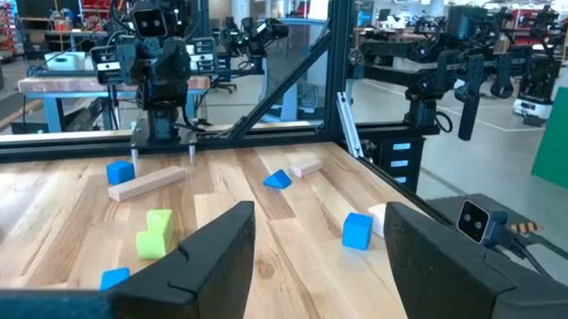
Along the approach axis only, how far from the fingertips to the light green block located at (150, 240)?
0.252 m
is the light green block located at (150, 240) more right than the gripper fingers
no
